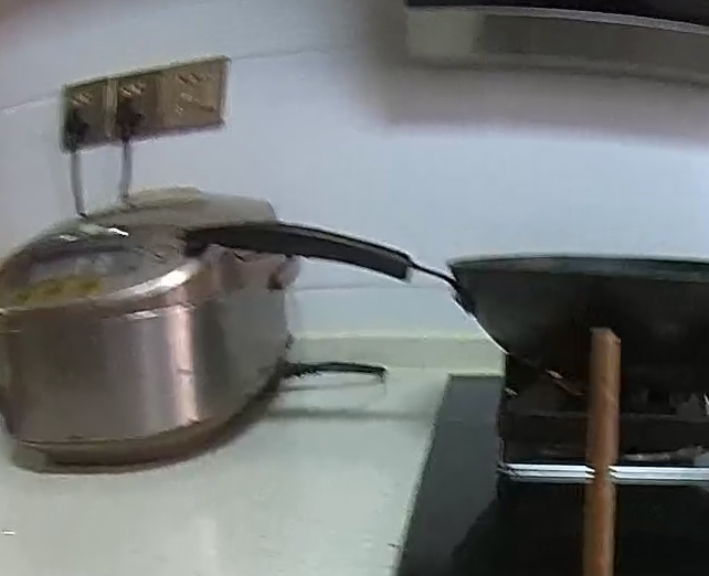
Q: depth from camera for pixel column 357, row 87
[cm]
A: About 82.5 cm
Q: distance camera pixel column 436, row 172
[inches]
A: About 32.1 in
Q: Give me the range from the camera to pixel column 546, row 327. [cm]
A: About 45.2 cm
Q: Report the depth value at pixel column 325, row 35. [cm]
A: About 82.7 cm
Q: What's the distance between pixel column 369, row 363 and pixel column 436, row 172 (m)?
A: About 0.247 m
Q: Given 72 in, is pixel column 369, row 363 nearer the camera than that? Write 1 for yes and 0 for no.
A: 1
